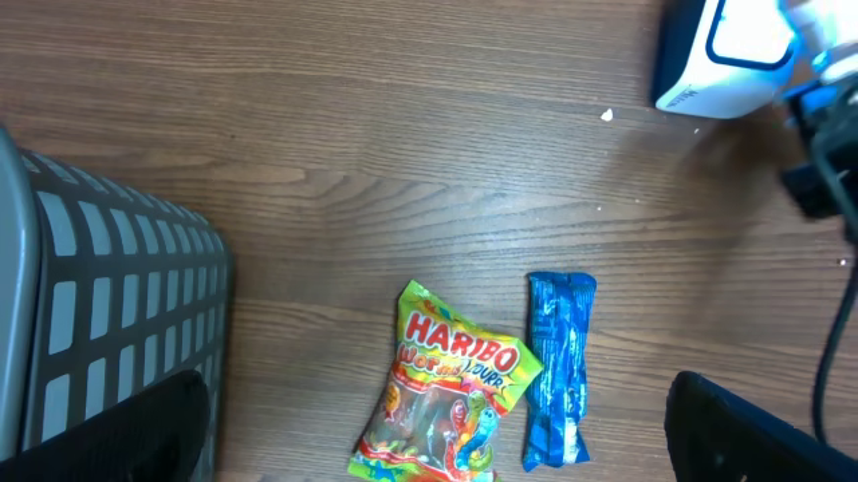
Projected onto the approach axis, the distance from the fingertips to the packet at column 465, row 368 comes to 21.8 centimeters.
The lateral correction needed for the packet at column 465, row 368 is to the right.
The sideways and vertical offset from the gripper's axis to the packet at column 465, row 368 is 2.9 centimeters to the right and 19.0 centimeters down.
